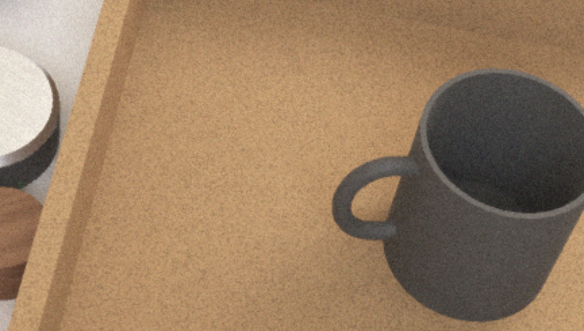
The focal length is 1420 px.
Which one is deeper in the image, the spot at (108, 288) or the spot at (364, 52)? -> I think the spot at (364, 52).
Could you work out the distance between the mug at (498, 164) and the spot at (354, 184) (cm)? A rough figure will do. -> roughly 11 centimetres
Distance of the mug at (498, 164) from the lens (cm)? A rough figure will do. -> The depth is 78 centimetres.
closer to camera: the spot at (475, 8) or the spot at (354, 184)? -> The spot at (354, 184) is in front.
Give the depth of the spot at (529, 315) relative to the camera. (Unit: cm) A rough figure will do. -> Approximately 75 centimetres.
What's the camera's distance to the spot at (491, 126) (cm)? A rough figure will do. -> It's 75 centimetres away.
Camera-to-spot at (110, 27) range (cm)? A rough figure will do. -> The depth is 74 centimetres.
